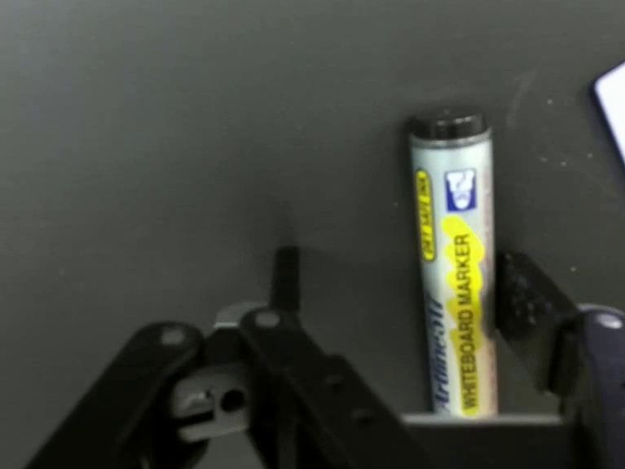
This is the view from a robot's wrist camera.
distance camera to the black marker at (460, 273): 151 mm
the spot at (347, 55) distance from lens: 147 mm
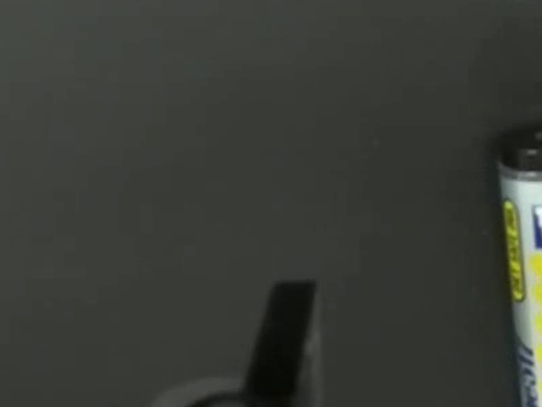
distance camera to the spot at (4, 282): 243 mm
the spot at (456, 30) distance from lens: 212 mm
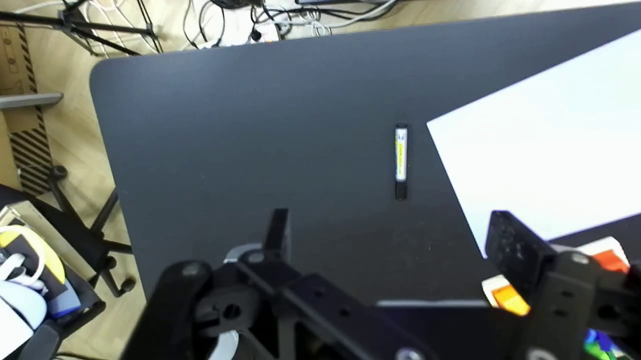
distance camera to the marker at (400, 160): 589 mm
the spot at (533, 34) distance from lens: 515 mm
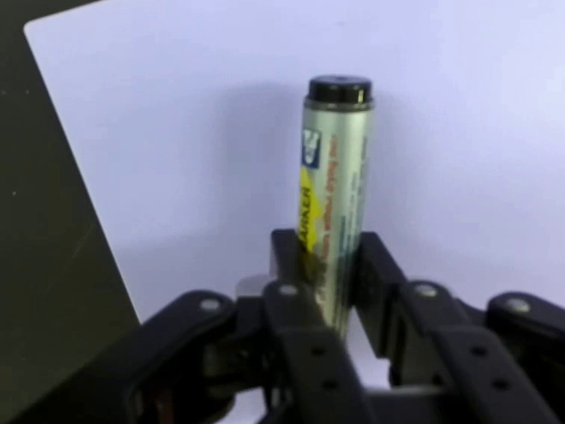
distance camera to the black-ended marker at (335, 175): 148 mm
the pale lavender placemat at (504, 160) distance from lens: 195 mm
